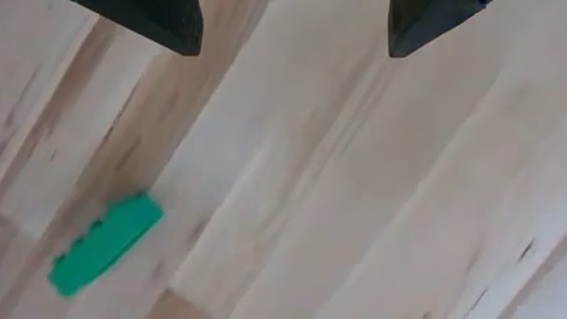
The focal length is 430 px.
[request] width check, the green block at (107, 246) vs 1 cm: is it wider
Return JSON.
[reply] {"result": true}
